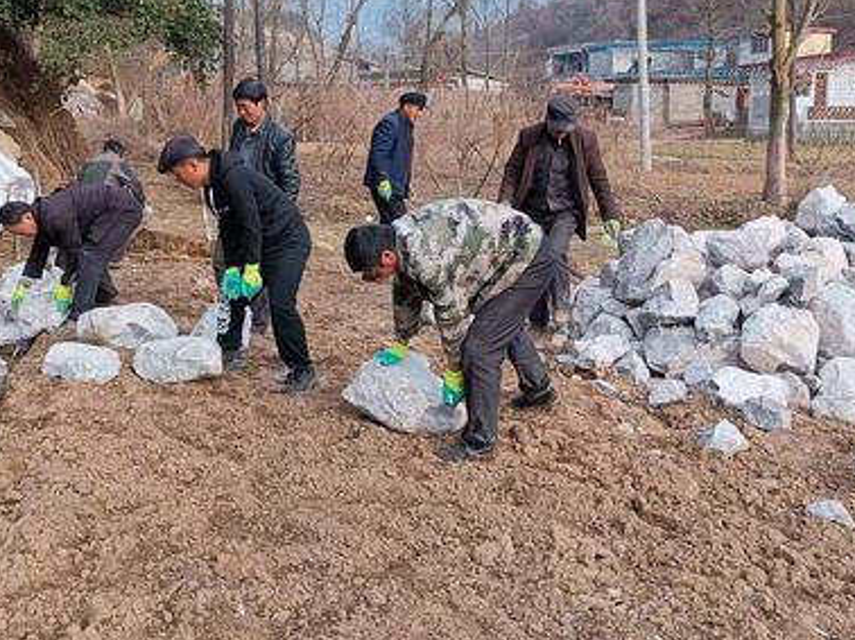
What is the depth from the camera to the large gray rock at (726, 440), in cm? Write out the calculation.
Edges: (698, 441), (749, 442)
True size across the view ≈ 22.7 cm
Apparent size = √((749 - 698)² + (442 - 441)²) = 51 px
Focal length ≈ 980 px
Distance from the camera = focal length × true size / apparent size = 980 × 22.7 / 51 = 436.2 cm
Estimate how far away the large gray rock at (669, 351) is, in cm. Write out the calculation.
Edges: (640, 350), (698, 350)
True size across the view ≈ 32.2 cm
Apparent size = 698 - 640 = 58 px
Distance from the camera = focal length × true size / apparent size = 980 × 32.2 / 58 = 544.1 cm
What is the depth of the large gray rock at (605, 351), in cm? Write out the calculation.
Edges: (573, 350), (629, 350)
True size across the view ≈ 32.0 cm
Apparent size = 629 - 573 = 56 px
Distance from the camera = focal length × true size / apparent size = 980 × 32.0 / 56 = 560.0 cm
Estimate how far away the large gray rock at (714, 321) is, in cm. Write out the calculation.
Edges: (716, 294), (716, 343)
True size across the view ≈ 27.3 cm
Apparent size = 343 - 294 = 49 px
Distance from the camera = focal length × true size / apparent size = 980 × 27.3 / 49 = 546.0 cm
